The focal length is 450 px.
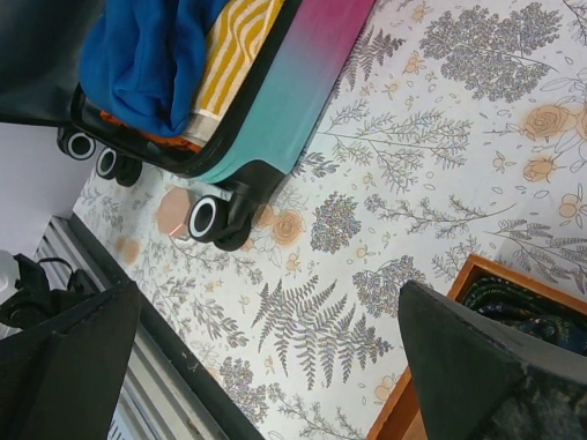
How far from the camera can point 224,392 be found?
0.475 metres

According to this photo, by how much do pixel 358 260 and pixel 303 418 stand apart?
15.1cm

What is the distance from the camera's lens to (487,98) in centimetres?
38.9

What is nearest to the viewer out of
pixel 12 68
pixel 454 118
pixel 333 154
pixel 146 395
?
pixel 454 118

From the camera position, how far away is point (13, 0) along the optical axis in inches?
24.42

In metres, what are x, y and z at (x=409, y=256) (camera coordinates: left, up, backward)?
(-0.098, -0.032, -0.388)

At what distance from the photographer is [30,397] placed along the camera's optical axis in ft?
0.260

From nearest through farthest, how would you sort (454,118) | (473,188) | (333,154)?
(473,188) → (454,118) → (333,154)

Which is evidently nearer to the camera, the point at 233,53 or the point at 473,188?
the point at 473,188

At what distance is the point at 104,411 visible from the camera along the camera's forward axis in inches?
4.50

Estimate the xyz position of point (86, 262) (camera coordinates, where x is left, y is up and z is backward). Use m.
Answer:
(0.345, -0.071, -0.732)

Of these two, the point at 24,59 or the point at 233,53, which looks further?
the point at 24,59

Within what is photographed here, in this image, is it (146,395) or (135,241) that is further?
(135,241)

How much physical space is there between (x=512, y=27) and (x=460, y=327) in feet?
1.246

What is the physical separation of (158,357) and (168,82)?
329mm

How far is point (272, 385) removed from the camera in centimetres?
43.2

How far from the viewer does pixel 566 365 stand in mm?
79

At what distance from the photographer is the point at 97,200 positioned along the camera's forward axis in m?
0.775

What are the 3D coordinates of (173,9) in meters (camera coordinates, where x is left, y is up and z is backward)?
(0.125, 0.219, -0.468)

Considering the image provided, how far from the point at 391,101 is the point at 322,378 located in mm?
271

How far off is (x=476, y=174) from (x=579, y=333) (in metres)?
0.180

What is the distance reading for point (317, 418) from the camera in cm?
39.2

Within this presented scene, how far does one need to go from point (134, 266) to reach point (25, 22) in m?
0.389
